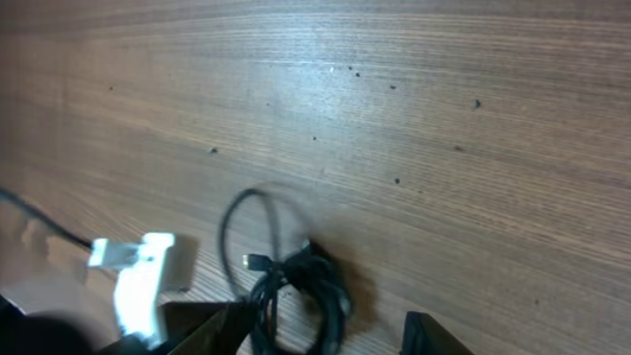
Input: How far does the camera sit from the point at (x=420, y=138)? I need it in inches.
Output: Approximately 12.3 inches.
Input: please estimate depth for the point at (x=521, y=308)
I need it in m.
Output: Approximately 0.280 metres.
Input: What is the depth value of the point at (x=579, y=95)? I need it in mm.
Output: Approximately 253 millimetres.
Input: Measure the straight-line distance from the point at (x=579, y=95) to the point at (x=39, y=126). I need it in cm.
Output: Approximately 74.7 centimetres.
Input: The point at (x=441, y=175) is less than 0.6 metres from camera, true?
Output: Yes.
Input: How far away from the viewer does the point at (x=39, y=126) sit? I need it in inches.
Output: Approximately 25.4 inches.
